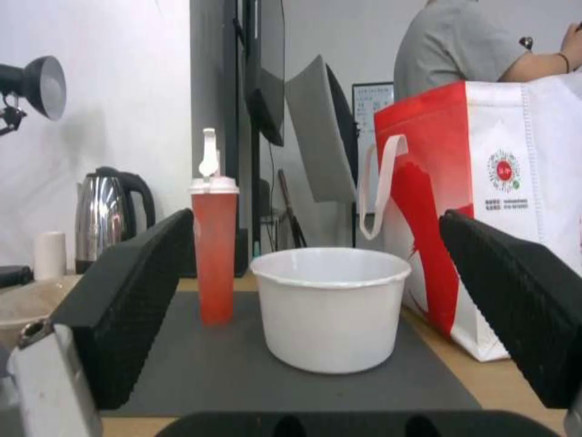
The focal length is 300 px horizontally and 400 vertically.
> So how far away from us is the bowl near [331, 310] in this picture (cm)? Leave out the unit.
32
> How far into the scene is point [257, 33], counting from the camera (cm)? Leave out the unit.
85
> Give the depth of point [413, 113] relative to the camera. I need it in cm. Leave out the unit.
41
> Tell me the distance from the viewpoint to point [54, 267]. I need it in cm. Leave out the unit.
76
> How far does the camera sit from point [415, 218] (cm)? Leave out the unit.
43
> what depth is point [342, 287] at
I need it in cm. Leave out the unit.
30
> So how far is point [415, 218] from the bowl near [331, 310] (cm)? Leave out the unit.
19
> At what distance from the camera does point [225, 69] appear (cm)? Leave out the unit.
102
